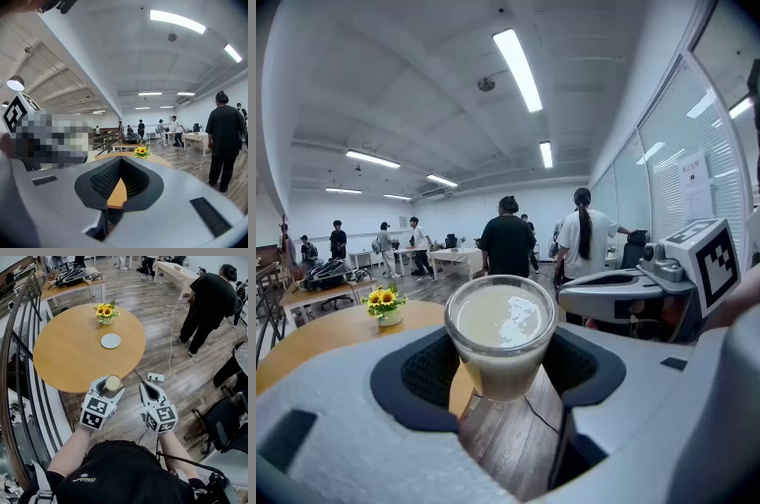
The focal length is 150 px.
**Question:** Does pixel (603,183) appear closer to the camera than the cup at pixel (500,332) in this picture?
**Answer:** No.

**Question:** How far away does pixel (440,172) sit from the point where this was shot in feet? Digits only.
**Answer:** 16

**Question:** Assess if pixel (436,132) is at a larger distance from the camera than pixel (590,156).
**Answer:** No.

